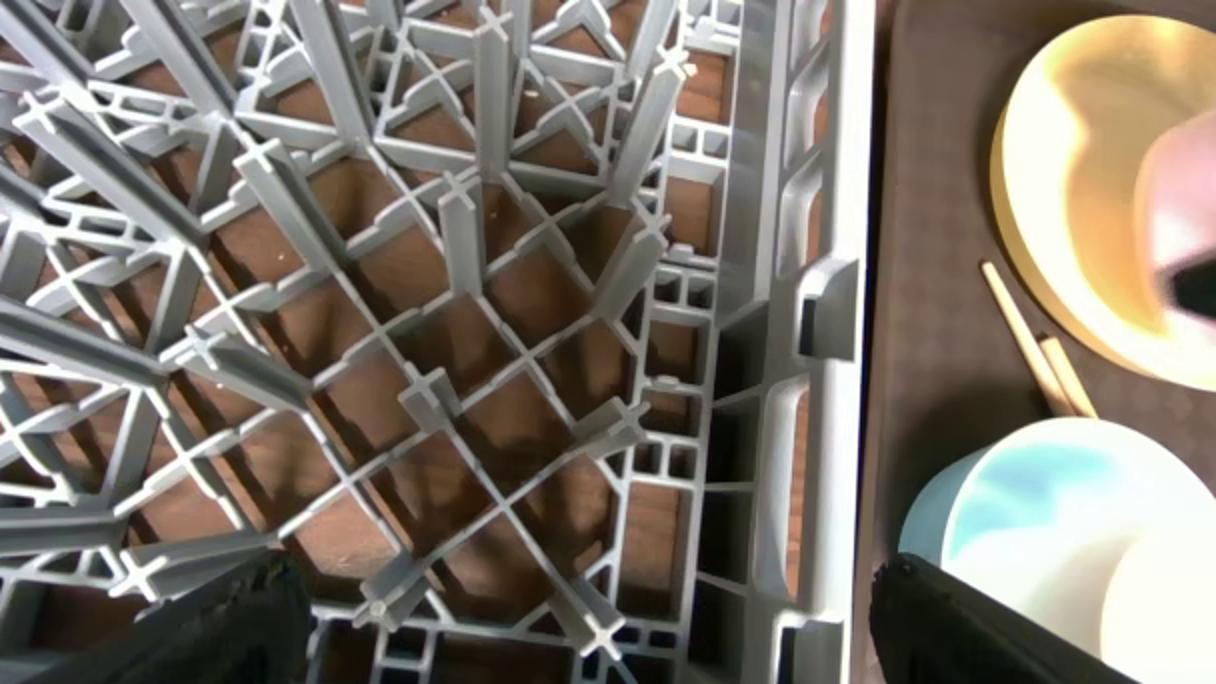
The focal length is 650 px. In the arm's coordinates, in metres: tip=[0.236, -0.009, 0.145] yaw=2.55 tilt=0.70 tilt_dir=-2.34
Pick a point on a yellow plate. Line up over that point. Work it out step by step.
Yellow plate: at (1119, 81)
Where the gripper would land: (520, 547)
Offset right in the image ≈ 0.285 m
Offset up in the image ≈ 0.220 m
Image right, in the arm's axes = (cos(yaw), sin(yaw)) = (cos(2.55), sin(2.55)) = (-0.830, 0.558)
Image up, in the arm's axes = (-sin(yaw), cos(yaw)) = (-0.558, -0.830)
Move = offset right · image right + offset up · image up = 0.285 · (-0.830, 0.558) + 0.220 · (-0.558, -0.830) = (-0.359, -0.024) m
Goal = tip + move = (0.236, -0.009) + (-0.359, -0.024) = (-0.123, -0.033) m
Length of the move = √((-0.359)² + (-0.024)²) = 0.360 m
Already lined up (within 0.02 m)? 0.360 ≥ 0.02, so no
